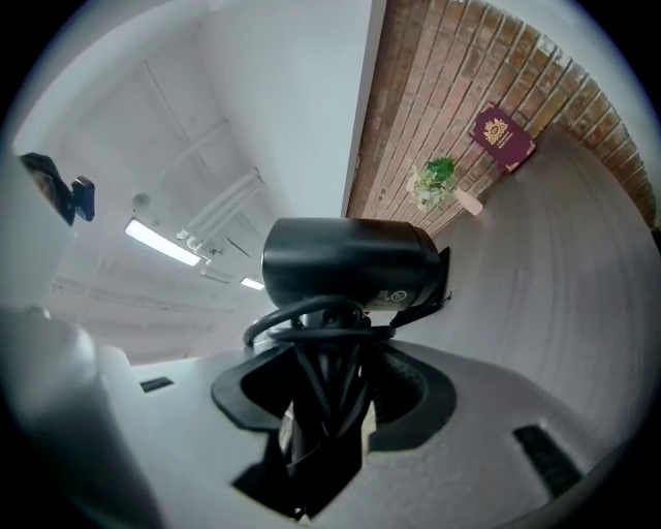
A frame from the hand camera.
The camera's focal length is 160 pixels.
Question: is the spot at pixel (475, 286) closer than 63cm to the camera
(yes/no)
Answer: Yes.

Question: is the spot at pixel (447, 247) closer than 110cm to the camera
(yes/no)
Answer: Yes.

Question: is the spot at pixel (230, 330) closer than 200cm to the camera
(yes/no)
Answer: No.

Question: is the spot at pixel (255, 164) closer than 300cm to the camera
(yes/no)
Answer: Yes.

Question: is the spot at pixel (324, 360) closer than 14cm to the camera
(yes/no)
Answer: Yes.

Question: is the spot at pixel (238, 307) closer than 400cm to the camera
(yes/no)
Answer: No.

